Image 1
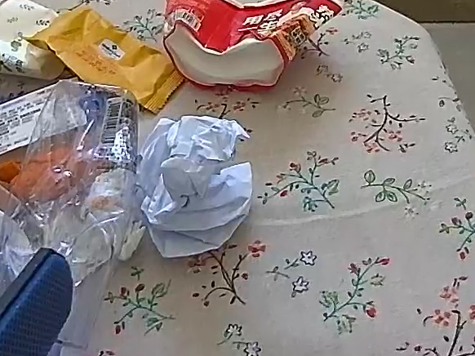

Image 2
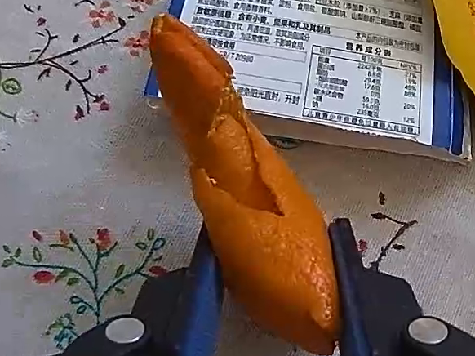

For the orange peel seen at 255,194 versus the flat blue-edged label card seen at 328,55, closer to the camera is the orange peel.
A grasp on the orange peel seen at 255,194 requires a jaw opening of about 2.3 centimeters.
